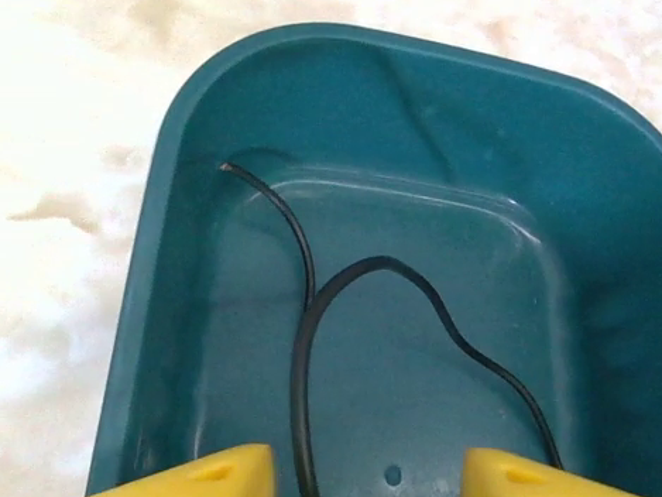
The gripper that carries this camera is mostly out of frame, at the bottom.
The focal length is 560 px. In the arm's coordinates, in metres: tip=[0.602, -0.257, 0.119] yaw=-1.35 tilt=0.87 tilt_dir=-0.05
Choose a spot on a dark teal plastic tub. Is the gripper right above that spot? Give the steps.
Dark teal plastic tub: pixel (655, 294)
Going straight down, the gripper lands at: (281, 480)
Offset right in the picture: about 0.113 m
Offset up in the picture: about 0.058 m
Picture right, in the arm's axes = (cos(yaw), sin(yaw)) = (cos(-1.35), sin(-1.35)) = (0.219, -0.976)
Picture up, in the arm's axes = (-sin(yaw), cos(yaw)) = (0.976, 0.219)
Move = offset right * picture right + offset up * picture up = 0.113 * (0.219, -0.976) + 0.058 * (0.976, 0.219) = (0.081, -0.098) m
Goal = tip + move = (0.602, -0.257) + (0.081, -0.098) = (0.683, -0.355) m
Length of the move = sqrt(0.081^2 + (-0.098)^2) = 0.127 m
Lined up (within 0.02 m)? 0.127 >= 0.02, so no
